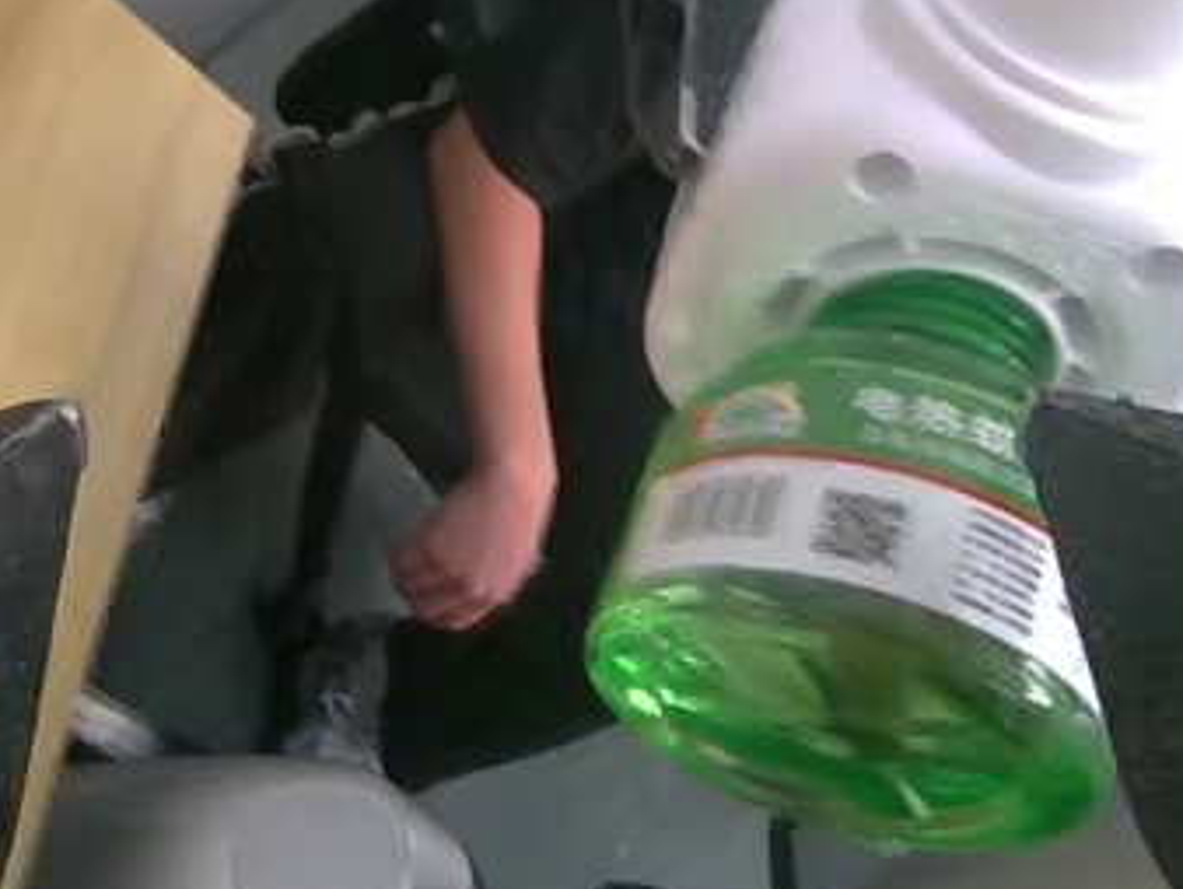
The distance from the camera to the small green bottle seen at 838,631 is 10.4 centimeters.
The small green bottle seen at 838,631 measures 3.5 centimeters across.
